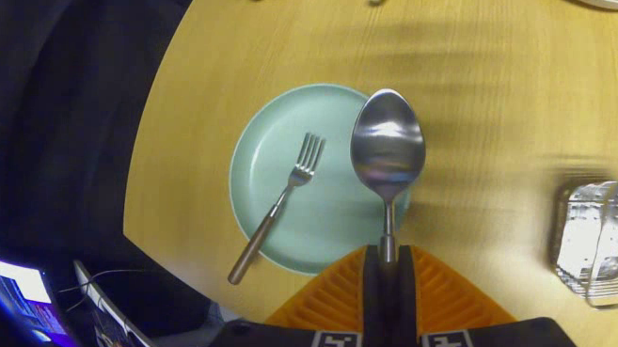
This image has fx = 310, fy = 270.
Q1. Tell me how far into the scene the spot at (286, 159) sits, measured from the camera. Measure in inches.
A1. Depth: 13.2 in.

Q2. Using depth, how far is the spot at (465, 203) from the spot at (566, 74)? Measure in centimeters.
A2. That's roughly 17.8 cm.

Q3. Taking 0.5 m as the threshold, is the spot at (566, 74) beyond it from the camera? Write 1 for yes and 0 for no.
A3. 0

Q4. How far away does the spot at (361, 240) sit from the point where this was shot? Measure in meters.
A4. It's about 0.285 m away.

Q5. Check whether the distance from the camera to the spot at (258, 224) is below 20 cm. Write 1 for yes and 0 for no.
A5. 0

